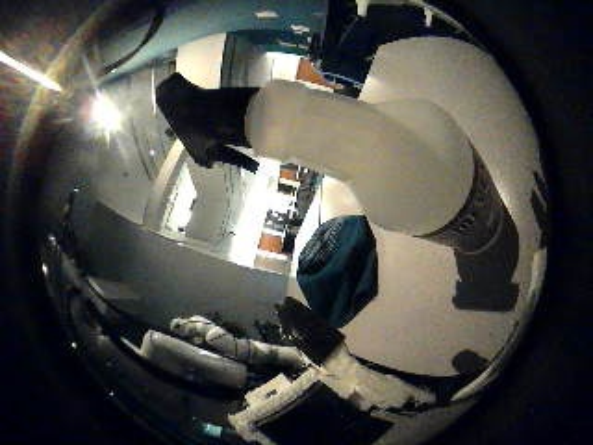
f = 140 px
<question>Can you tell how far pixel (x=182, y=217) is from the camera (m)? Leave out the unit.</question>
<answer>3.112</answer>
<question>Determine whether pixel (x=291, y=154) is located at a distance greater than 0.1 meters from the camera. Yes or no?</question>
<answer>No</answer>
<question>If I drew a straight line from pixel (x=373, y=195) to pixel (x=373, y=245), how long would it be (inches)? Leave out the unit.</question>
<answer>9.5</answer>
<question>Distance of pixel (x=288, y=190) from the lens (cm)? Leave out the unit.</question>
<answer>563.1</answer>
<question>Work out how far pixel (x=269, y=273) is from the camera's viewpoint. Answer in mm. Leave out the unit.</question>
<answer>2067</answer>
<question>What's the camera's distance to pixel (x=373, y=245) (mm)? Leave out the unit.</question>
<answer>260</answer>
